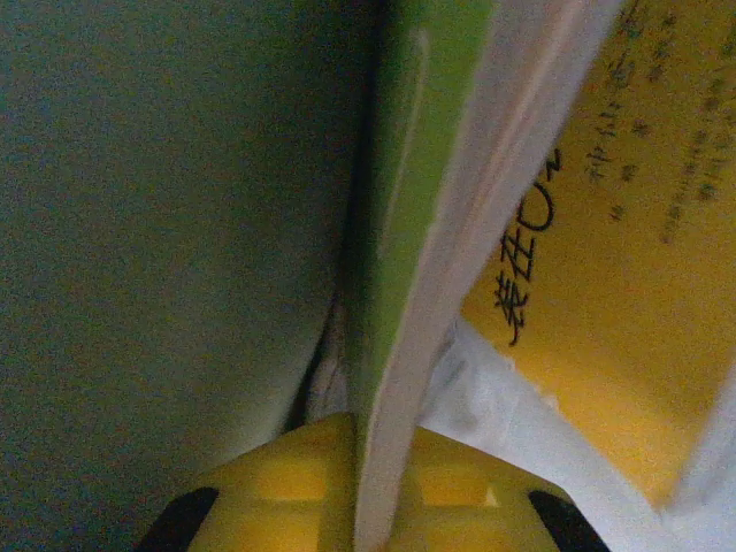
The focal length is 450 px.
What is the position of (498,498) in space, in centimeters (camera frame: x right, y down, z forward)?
(1.8, 3.1, 6.2)

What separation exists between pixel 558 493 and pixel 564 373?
0.055 metres

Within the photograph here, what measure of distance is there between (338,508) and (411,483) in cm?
1.3

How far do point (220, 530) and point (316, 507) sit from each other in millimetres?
12

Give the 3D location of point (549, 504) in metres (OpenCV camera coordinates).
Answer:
(0.025, 0.031, 0.060)

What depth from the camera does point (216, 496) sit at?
6.2cm

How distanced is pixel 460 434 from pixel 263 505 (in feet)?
0.376

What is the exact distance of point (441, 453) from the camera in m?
0.074

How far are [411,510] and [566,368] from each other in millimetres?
68

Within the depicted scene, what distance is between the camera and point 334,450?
7.5 cm

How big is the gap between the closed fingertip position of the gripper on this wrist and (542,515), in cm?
4.2

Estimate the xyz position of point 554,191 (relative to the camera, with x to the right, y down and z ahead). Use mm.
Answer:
(45, -20, 108)

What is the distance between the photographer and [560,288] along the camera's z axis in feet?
0.362

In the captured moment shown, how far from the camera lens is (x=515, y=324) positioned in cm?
12.7

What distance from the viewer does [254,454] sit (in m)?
0.073

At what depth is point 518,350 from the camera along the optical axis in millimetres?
128

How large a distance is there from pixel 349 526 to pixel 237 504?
0.016 meters

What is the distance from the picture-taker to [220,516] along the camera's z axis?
0.057 metres

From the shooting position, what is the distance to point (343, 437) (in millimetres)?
80
